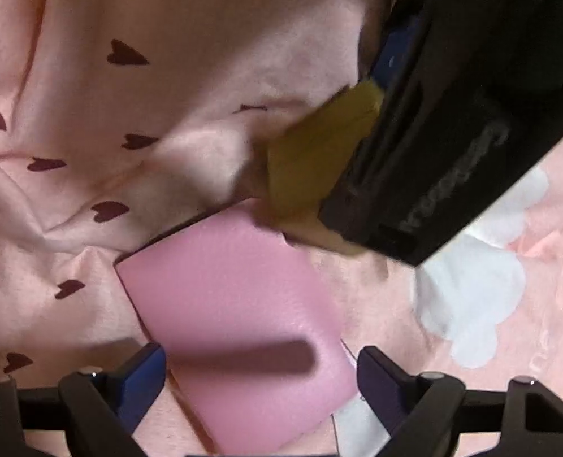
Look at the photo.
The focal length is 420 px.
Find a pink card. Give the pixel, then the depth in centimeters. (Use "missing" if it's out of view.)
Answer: (235,308), 17.8 cm
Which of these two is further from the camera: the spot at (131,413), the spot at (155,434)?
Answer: Between the spot at (155,434) and the spot at (131,413), the one that lies farther from the camera is the spot at (155,434).
